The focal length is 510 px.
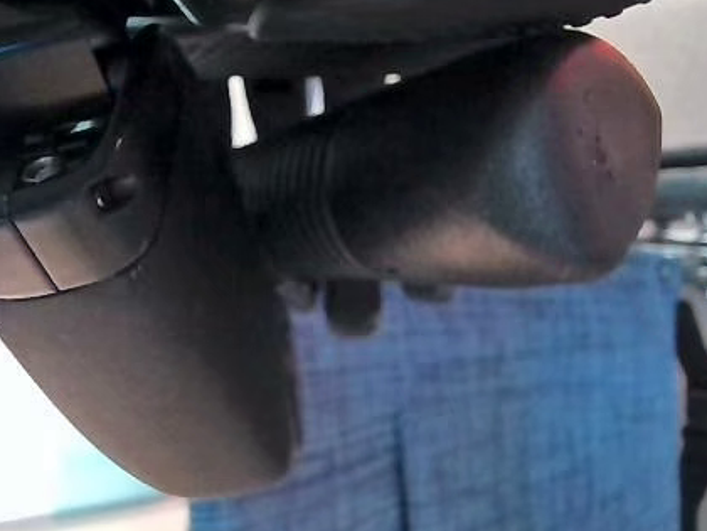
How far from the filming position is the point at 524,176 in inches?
2.96

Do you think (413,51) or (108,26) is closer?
(108,26)

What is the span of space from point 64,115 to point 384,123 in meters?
0.05

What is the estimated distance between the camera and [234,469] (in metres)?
0.09

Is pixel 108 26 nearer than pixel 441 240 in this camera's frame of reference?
Yes

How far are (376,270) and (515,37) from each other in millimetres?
42

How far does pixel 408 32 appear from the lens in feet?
0.20

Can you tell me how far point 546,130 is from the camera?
0.08 meters

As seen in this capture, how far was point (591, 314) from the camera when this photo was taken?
0.33 m

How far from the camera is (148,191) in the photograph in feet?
0.19

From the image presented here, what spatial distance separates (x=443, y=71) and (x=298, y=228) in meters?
0.04

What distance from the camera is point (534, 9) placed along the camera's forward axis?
62 mm

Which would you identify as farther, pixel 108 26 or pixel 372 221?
pixel 372 221

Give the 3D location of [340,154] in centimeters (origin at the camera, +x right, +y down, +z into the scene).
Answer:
(-0.2, -2.0, 9.0)

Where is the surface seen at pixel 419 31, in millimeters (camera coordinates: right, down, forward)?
(8, -28, 61)

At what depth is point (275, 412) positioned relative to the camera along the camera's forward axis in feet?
0.31

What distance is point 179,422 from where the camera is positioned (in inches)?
3.08

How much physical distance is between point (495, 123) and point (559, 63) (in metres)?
0.01

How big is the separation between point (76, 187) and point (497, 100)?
58 millimetres

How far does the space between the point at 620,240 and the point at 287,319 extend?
58mm

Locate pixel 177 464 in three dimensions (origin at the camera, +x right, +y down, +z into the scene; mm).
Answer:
(-30, 34, 85)
